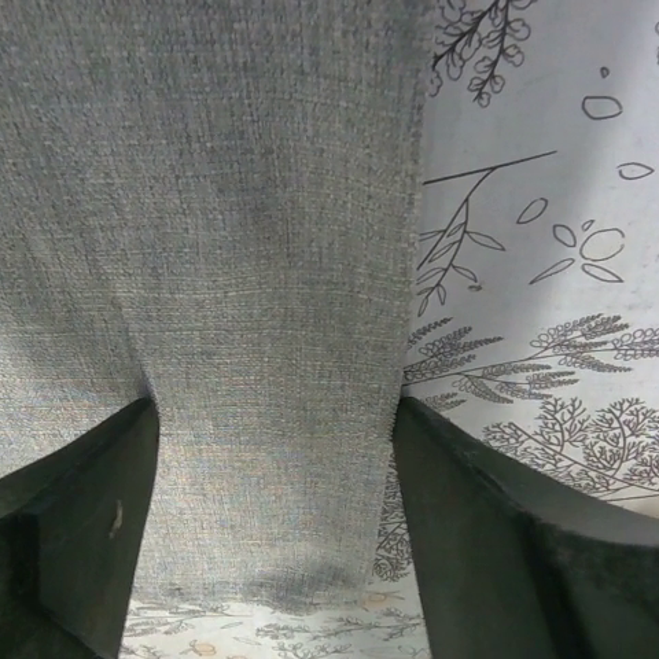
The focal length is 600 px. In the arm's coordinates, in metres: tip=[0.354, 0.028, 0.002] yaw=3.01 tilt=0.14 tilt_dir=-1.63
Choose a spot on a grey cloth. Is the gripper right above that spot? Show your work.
Grey cloth: pixel (55, 206)
Spot straight below the gripper: (274, 409)
Error right in the image ≈ -0.040 m
Error up in the image ≈ 0.058 m
Image right, in the arm's axes = (cos(yaw), sin(yaw)) = (cos(3.01), sin(3.01)) = (-0.991, 0.131)
Image up, in the arm's axes = (-sin(yaw), cos(yaw)) = (-0.131, -0.991)
Move = error right · image right + error up · image up = -0.040 · (-0.991, 0.131) + 0.058 · (-0.131, -0.991) = (0.032, -0.063) m
Goal = tip + move = (0.354, 0.028) + (0.032, -0.063) = (0.386, -0.035) m
Distance to move = √(0.032² + (-0.063)²) = 0.071 m
Lined up (within 0.02 m)? 0.071 ≥ 0.02, so no
